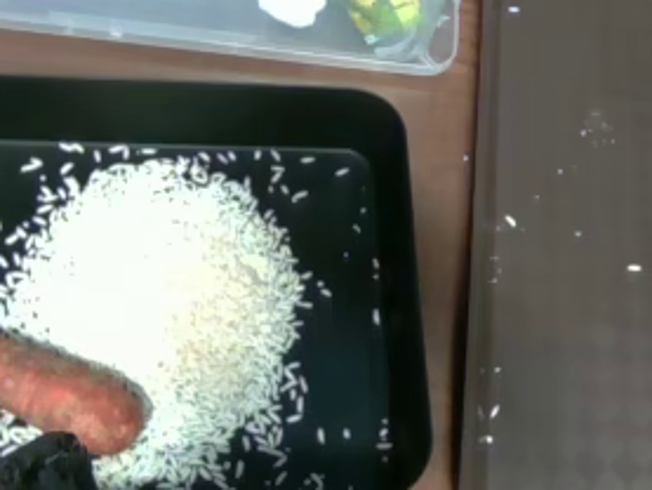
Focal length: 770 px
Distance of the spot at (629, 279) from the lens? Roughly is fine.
roughly 38 cm
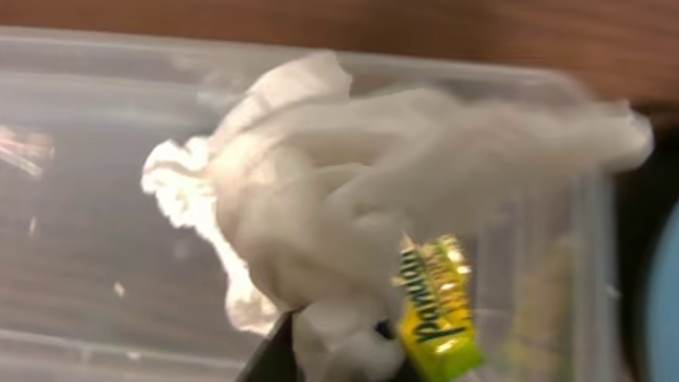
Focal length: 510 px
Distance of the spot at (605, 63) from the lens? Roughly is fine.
roughly 27 cm
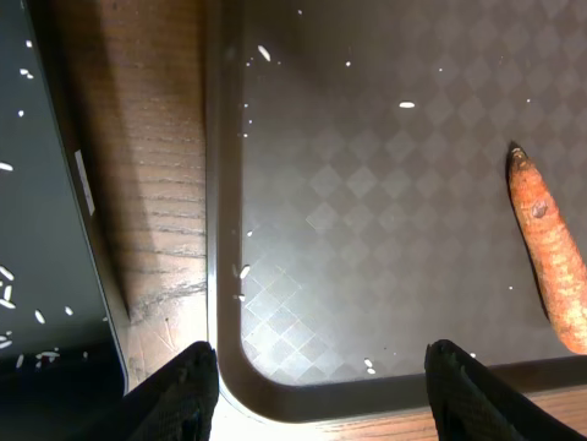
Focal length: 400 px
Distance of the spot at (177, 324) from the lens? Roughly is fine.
roughly 19 cm
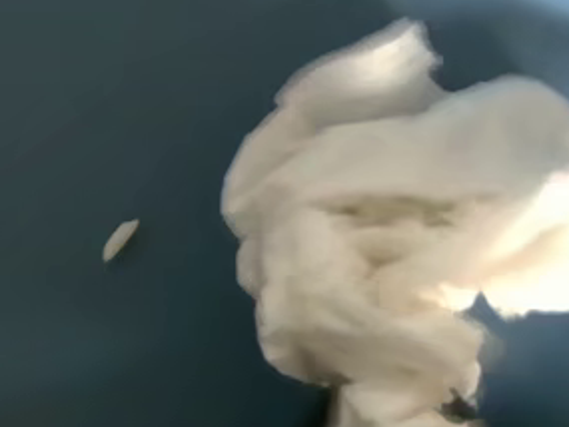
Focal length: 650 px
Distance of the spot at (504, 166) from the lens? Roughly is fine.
roughly 8 cm
